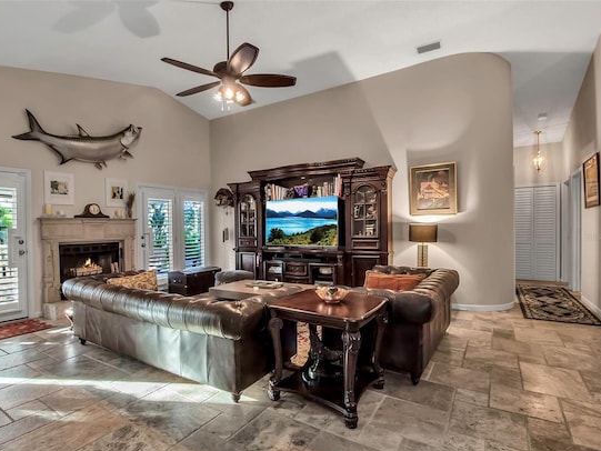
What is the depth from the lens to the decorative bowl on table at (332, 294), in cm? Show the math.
Edge pixels: (315, 291), (349, 291)
Physical size across the view ≈ 26.0 cm
Size in the image = 349 − 315 = 34 px
Focal length ≈ 350 px
Depth = focal length × physical size / size in the image = 350 × 26.0 / 34 = 267.6 cm
